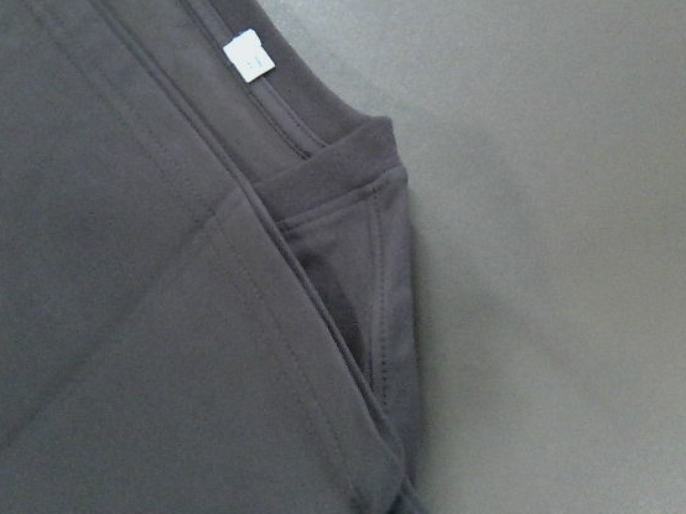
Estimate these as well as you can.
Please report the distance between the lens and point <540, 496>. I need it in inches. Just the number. 8.1
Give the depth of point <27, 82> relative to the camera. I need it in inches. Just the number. 9.2
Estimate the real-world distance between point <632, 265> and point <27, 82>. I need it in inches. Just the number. 9.8
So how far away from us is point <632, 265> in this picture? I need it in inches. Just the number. 8.1
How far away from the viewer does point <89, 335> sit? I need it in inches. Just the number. 8.7
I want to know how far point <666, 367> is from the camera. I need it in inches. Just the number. 8.0
